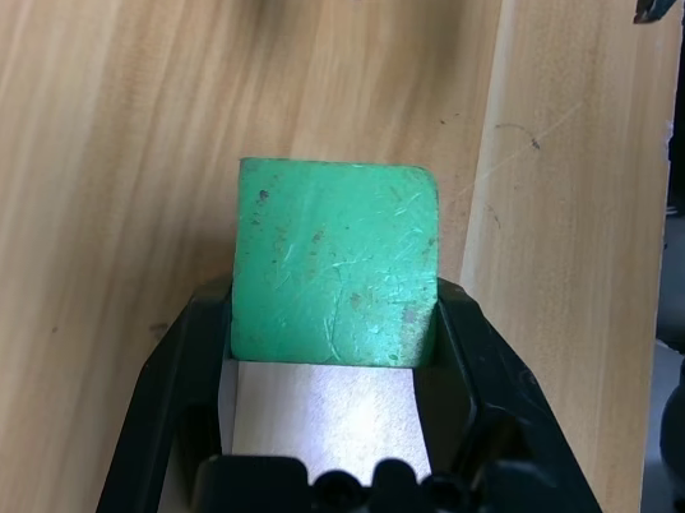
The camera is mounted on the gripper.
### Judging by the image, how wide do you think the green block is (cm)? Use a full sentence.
To fit around the green block, the fingers should spread 3.9 cm.

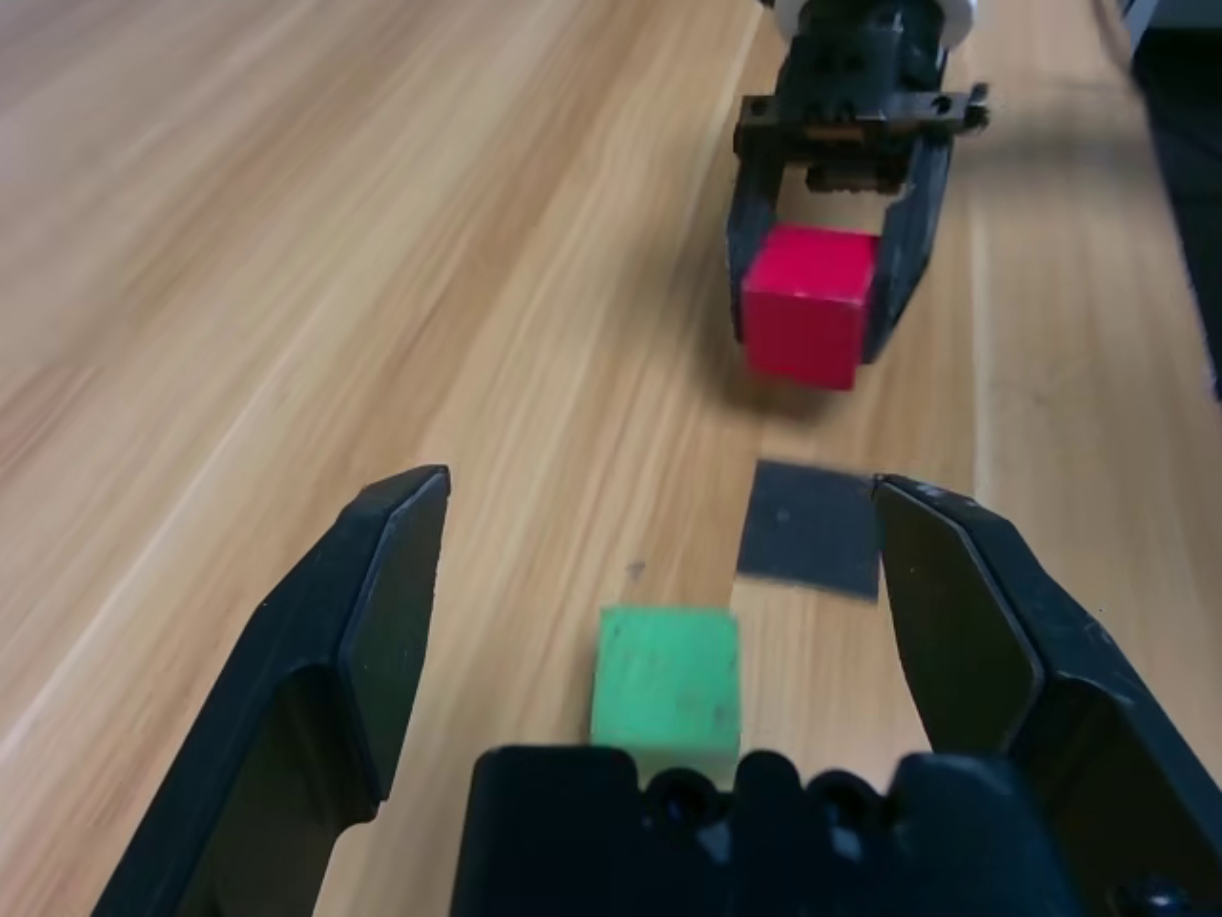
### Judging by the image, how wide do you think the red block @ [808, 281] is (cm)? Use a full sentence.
To fit around the red block @ [808, 281], the fingers should spread 4.3 cm.

